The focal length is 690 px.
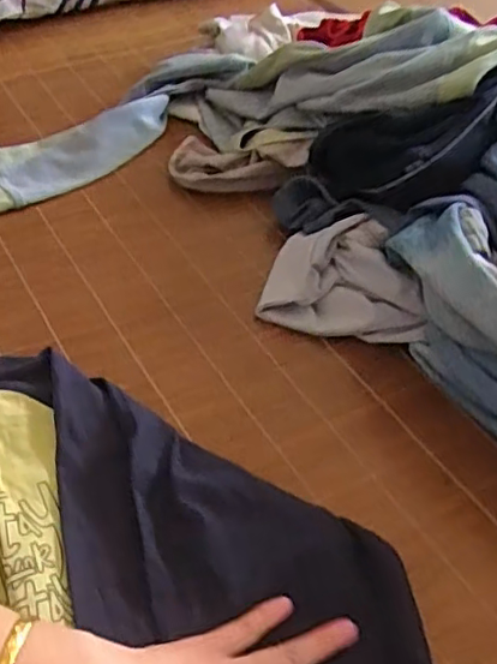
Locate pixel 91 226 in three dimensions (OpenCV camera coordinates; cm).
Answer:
(-16.0, -10.7, 68.7)

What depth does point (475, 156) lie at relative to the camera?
2.025 feet

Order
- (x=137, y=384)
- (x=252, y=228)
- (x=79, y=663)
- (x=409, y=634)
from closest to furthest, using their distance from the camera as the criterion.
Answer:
(x=79, y=663), (x=409, y=634), (x=137, y=384), (x=252, y=228)

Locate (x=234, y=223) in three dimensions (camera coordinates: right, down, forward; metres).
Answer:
(-0.016, -0.108, 0.696)

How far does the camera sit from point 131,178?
29.53 inches

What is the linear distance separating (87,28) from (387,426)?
2.508 ft

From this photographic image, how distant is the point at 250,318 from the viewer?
612 mm

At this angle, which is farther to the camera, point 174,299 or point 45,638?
point 174,299

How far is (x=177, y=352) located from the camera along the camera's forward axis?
578 mm

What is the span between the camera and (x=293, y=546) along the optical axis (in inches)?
17.03

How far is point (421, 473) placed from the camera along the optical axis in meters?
0.521

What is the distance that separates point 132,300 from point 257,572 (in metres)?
0.284

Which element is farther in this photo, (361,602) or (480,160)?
(480,160)

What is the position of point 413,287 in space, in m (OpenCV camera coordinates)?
(0.133, -0.037, 0.592)

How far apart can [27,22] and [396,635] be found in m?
0.919

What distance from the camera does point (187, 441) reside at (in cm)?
50.0

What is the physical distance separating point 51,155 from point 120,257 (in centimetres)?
16.9

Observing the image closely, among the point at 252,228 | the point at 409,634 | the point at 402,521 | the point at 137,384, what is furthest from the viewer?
the point at 252,228

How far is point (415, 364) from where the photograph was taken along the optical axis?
0.598 metres

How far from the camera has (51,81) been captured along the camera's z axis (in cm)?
90.7

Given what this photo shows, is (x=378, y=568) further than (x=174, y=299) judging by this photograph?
No

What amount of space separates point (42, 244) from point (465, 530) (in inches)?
17.54

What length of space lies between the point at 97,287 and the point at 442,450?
1.067ft
